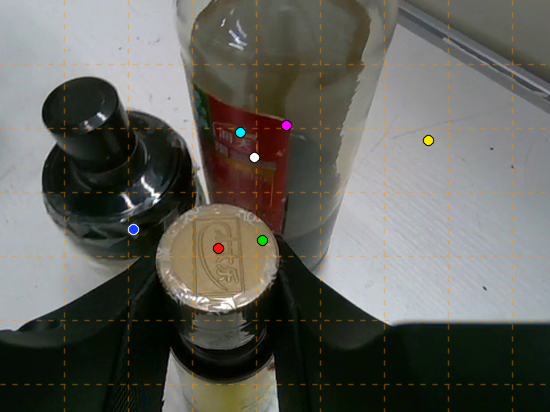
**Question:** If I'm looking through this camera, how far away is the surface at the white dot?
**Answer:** 14.4 cm, roughly.

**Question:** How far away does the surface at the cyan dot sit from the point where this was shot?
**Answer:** Close to 13.5 cm.

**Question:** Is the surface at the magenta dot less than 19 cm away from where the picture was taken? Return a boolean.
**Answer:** True

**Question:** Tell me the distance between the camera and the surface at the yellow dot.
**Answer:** Estimated at 31.3 cm.

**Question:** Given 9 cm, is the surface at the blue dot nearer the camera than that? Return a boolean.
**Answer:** False

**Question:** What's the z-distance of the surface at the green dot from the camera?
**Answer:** Approximately 10.5 cm.

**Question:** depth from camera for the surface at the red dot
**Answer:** 10.3 cm, roughly.

